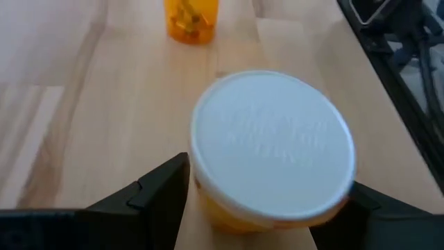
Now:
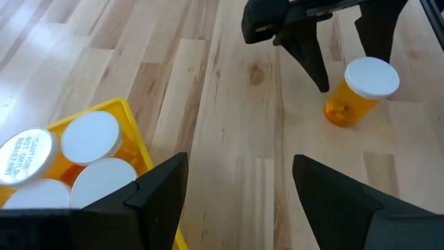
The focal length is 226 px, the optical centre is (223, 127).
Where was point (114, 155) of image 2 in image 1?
out of view
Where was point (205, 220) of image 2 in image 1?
out of view
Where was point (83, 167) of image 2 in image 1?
out of view
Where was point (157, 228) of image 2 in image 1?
on the gripper
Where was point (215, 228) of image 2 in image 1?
out of view
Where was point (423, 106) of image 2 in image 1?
[299, 25]
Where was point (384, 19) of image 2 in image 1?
moved
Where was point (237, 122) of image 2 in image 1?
[14, 39]
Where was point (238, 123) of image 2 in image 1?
[15, 40]
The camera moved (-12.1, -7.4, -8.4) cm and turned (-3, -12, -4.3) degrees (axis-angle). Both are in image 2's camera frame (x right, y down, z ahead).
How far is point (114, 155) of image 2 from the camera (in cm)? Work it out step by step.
In image 1: out of view, so can't triangulate
Estimated depth: about 17.7 cm
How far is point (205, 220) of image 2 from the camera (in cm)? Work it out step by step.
In image 1: out of view, so can't triangulate
Estimated depth: about 21.2 cm
